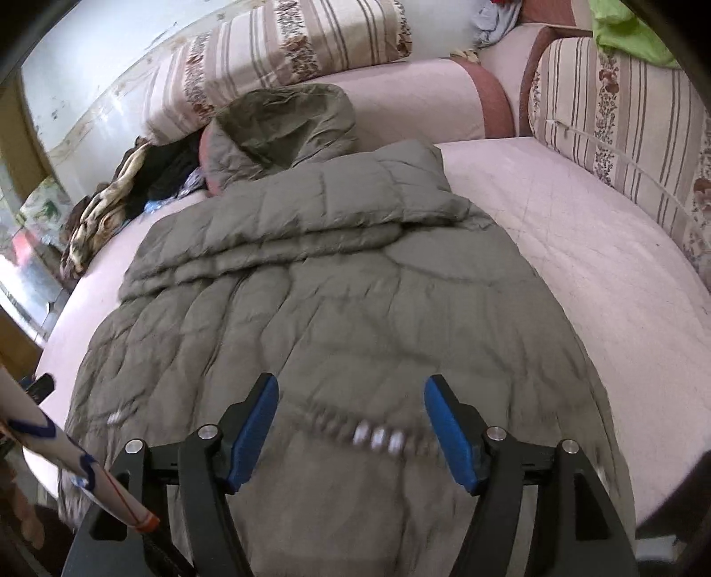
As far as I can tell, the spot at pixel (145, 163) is 616 millimeters from the camera.
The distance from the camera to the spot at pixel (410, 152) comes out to 302 millimeters.
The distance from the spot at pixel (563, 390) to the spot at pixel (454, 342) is 77 millimeters.
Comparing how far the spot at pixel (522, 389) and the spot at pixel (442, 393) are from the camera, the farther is the spot at pixel (522, 389).
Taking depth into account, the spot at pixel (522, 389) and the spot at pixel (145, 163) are 1050 millimeters apart.
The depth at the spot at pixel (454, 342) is 161 millimeters.
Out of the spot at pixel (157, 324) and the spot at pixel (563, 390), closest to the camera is the spot at pixel (563, 390).
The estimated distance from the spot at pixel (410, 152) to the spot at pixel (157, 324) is 362 millimeters.
